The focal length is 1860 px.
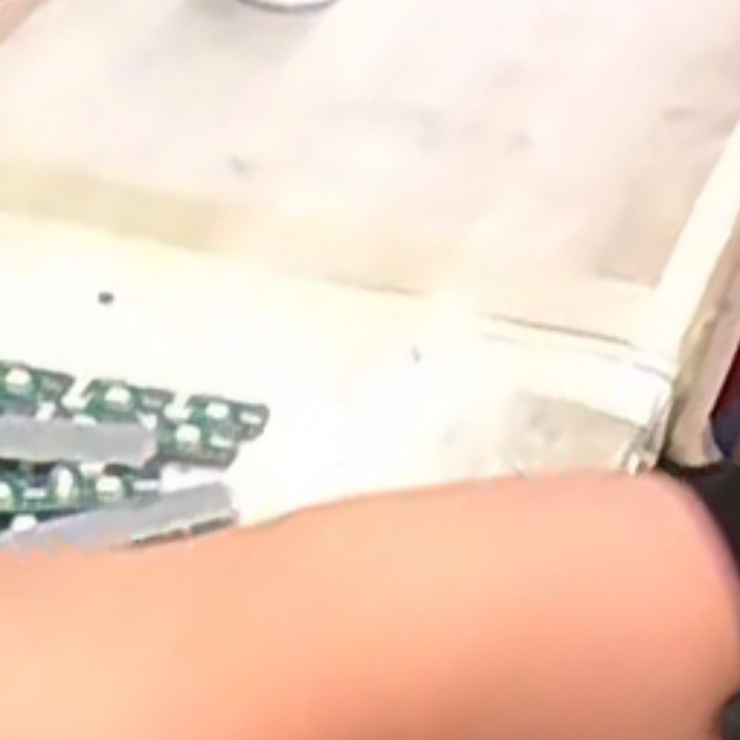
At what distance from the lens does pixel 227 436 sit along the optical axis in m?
0.542

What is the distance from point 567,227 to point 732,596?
0.269m

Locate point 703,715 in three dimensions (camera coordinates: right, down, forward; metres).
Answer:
(0.066, 0.068, 0.361)

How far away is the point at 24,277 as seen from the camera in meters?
0.604

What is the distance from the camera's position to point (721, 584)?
363 mm

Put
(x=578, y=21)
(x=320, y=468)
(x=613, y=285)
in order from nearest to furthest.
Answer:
(x=320, y=468), (x=613, y=285), (x=578, y=21)

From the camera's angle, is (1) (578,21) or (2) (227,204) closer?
(2) (227,204)

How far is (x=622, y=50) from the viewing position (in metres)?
0.712

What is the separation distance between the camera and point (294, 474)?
52.9 centimetres

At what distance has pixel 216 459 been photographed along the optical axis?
536mm

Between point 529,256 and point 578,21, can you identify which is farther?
point 578,21

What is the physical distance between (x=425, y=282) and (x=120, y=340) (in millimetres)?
97

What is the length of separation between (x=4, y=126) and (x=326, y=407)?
19.7cm

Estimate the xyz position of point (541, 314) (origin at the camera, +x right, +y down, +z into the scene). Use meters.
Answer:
(0.054, -0.017, 0.582)

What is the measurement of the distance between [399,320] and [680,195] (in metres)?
0.118

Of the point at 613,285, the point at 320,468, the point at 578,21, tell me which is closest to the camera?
the point at 320,468

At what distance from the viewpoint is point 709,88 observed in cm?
68.2

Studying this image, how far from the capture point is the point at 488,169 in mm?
644

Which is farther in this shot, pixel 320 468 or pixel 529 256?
pixel 529 256

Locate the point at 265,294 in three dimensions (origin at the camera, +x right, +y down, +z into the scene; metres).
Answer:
(-0.033, -0.024, 0.594)

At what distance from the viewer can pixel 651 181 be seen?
638 mm

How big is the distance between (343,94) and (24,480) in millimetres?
232

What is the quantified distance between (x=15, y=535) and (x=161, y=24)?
0.291 m
